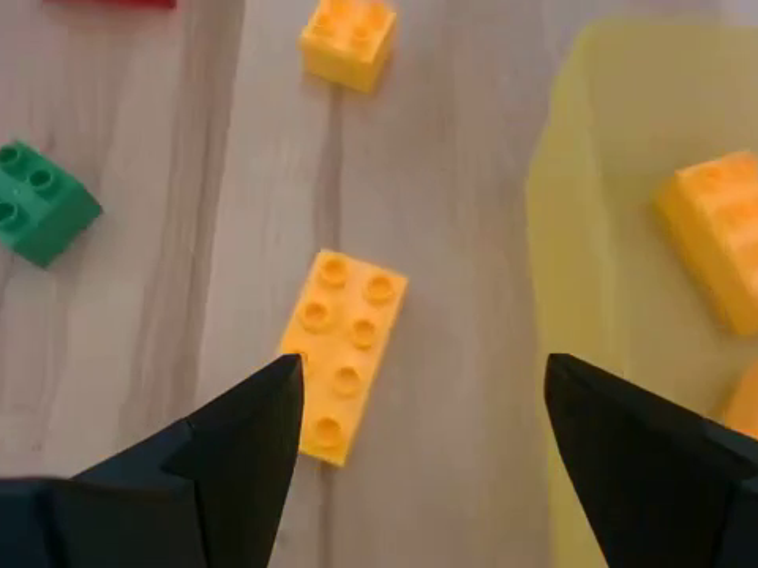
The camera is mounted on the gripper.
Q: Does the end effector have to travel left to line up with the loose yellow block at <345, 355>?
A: yes
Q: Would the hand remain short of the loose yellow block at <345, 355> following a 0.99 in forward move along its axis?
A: yes
